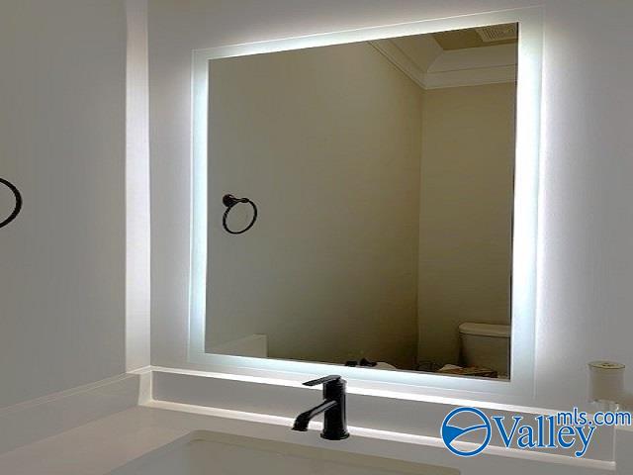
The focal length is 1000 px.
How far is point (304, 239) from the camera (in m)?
2.588
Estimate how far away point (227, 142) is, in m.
2.662
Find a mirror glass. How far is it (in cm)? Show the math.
Position in the image: (365, 202)
Opposite edges: (323, 362), (409, 36)
Apparent size = √((409 - 323)² + (362 - 36)²) = 337 px
Physical size ≈ 83.9 cm
Depth = focal length · physical size / apparent size = 1000 · 83.9 / 337 = 249.0 cm
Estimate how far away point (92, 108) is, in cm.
251.7
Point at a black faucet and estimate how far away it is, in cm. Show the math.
Position in the image: (327, 409)
Opposite edges: (322, 437), (333, 374)
Apparent size = √((333 - 322)² + (437 - 374)²) = 64 px
Physical size ≈ 15.0 cm
Depth = focal length · physical size / apparent size = 1000 · 15.0 / 64 = 234.4 cm
